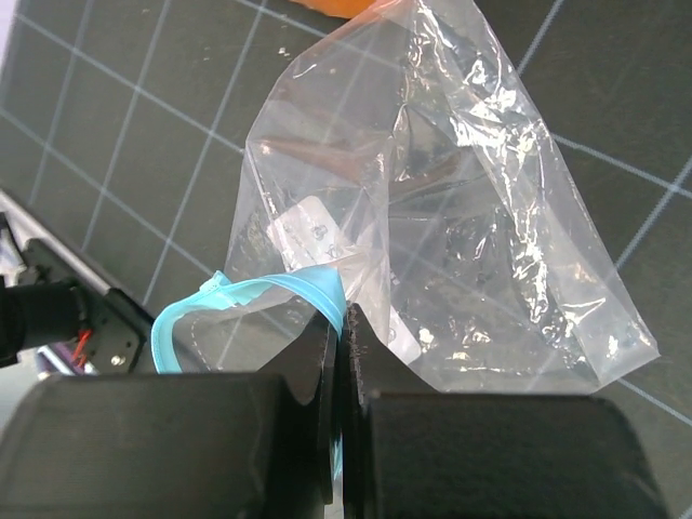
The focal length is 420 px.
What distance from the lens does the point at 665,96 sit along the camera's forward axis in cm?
23.2

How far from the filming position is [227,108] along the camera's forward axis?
357 mm

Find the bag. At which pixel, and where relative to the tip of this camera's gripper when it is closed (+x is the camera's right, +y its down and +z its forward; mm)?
(433,216), offset (61, -47, 139)

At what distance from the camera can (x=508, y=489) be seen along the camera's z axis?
29mm

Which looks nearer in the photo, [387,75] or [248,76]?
[387,75]

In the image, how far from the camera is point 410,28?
28.5 centimetres

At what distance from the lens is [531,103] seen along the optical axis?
0.259m

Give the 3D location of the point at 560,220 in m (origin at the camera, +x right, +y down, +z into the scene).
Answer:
(0.128, -0.023, 0.254)

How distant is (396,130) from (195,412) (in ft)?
0.962

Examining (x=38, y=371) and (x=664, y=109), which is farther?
(x=38, y=371)

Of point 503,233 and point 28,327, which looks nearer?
point 503,233

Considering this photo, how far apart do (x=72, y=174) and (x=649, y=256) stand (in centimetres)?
51.7

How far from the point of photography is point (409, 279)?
0.302 meters

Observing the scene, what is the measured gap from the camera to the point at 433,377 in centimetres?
29.1

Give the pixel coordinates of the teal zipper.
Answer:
(316, 283)

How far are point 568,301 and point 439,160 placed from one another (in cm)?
12.0

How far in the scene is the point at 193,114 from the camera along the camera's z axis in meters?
0.373

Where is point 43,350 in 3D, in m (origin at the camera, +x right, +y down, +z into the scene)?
(-0.350, 0.106, 0.483)

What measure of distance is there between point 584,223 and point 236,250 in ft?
0.852
